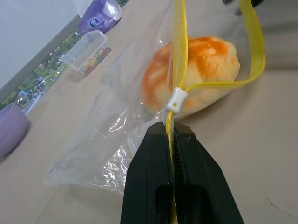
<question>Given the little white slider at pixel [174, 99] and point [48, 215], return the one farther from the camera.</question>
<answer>point [48, 215]</answer>
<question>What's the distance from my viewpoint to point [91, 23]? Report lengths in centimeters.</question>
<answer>50.9 centimeters</answer>
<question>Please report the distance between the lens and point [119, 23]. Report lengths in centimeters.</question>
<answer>49.8 centimeters</answer>
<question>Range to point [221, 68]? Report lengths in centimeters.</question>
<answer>13.1 centimeters</answer>
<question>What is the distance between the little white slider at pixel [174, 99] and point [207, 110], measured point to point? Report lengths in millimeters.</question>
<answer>70 millimeters</answer>
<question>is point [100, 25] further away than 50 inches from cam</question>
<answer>no</answer>
